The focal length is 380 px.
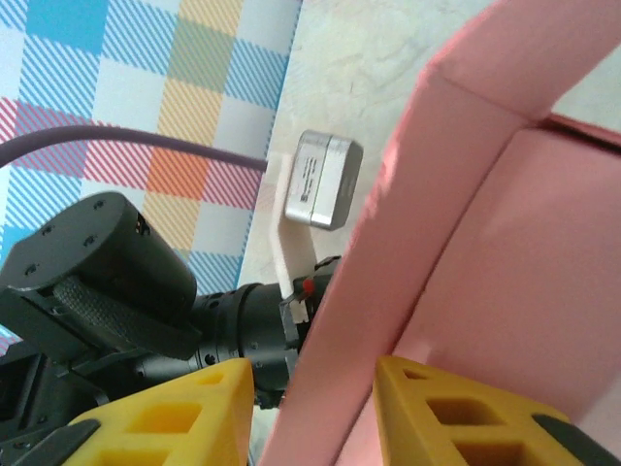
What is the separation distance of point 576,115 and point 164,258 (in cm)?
20.4

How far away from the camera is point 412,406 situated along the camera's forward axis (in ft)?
0.217

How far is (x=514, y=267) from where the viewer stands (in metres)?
0.081

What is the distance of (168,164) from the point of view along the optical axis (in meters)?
0.598

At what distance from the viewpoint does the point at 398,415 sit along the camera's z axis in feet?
0.230

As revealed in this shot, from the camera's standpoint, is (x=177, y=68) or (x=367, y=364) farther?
(x=177, y=68)

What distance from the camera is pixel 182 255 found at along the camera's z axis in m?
0.642

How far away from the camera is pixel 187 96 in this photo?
584mm

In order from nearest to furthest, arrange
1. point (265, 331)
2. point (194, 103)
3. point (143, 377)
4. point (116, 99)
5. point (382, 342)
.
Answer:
point (382, 342) < point (265, 331) < point (143, 377) < point (116, 99) < point (194, 103)

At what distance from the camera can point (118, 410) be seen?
0.220ft

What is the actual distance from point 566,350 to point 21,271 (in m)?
0.186

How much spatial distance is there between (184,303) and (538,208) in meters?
0.152

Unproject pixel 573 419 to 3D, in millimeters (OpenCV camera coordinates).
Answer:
(52, 36, 73)

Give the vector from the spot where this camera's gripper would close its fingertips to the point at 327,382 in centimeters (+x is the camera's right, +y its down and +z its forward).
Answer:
(0.4, 0.4, 0.7)

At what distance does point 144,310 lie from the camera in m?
0.164

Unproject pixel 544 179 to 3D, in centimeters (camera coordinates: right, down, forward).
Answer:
(4.9, -1.1, 7.8)

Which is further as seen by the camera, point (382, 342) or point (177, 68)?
point (177, 68)

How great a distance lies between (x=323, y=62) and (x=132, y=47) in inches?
11.36

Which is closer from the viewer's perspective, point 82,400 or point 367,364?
point 367,364

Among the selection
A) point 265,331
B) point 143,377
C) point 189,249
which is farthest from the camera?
point 189,249

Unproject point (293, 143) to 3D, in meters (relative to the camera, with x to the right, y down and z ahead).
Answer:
(-0.016, -0.119, 0.498)

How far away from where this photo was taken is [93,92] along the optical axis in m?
0.534

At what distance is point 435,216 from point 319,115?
1.236ft

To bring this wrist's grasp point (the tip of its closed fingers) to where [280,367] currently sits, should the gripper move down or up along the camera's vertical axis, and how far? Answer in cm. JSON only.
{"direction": "down", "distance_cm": 2.8}

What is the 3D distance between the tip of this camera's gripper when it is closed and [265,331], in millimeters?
90

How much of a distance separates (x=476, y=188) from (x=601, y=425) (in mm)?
51

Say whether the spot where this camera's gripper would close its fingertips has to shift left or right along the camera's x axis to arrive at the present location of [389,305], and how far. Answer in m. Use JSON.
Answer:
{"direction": "right", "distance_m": 0.019}
